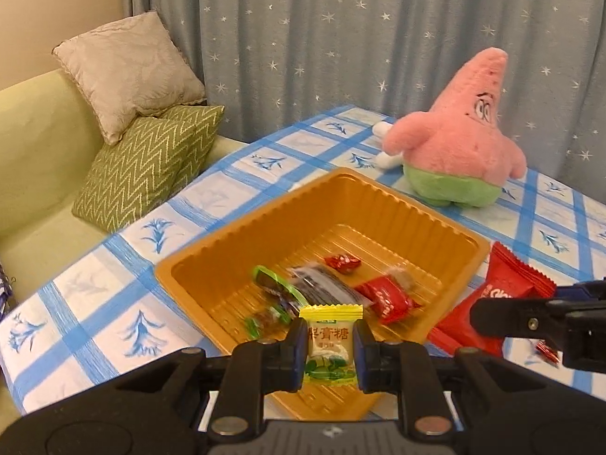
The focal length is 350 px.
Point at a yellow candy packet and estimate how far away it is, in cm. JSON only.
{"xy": [329, 364], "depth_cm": 14.2}
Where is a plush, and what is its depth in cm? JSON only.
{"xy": [453, 151], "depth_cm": 42.6}
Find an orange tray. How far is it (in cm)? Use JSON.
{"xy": [342, 210], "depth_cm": 44.3}
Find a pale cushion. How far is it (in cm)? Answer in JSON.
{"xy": [127, 67], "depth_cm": 85.1}
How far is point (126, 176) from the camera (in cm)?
81.7
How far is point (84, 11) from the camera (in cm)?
86.0
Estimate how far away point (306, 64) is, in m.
0.877
